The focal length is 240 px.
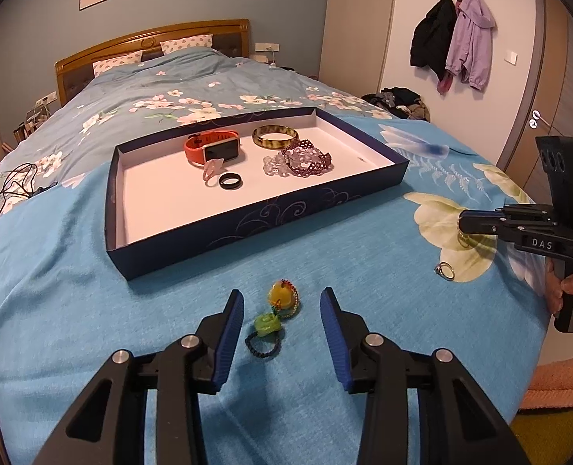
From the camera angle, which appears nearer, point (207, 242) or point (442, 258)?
point (207, 242)

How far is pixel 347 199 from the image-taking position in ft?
0.72

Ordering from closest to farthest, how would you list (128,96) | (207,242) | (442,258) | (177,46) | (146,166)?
1. (207,242)
2. (442,258)
3. (146,166)
4. (128,96)
5. (177,46)

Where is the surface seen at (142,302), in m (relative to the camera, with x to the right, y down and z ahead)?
(-0.094, 0.046, 0.133)

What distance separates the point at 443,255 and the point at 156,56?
7.247 ft

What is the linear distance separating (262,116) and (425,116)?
64.51 inches

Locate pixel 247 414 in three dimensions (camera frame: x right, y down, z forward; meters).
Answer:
(-0.020, 0.093, 0.096)

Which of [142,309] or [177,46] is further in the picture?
[177,46]

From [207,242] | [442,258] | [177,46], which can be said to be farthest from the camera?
[177,46]

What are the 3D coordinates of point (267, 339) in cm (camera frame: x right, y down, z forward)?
(-1.1, 6.1, 12.8)

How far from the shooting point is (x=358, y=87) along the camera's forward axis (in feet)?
6.20

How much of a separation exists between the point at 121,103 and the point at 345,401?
93.7 centimetres

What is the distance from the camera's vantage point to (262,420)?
9.4 cm

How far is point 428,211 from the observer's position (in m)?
0.23

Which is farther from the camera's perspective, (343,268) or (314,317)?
(343,268)

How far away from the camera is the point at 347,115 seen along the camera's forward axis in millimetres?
393

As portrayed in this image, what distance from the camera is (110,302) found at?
0.13 meters

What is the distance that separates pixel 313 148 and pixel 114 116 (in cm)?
59.4

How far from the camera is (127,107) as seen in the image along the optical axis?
53.2 centimetres

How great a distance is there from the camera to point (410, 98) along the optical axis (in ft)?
4.48

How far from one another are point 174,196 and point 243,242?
0.09 meters

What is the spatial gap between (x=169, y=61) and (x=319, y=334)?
1964mm

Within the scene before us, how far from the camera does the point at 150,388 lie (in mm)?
61
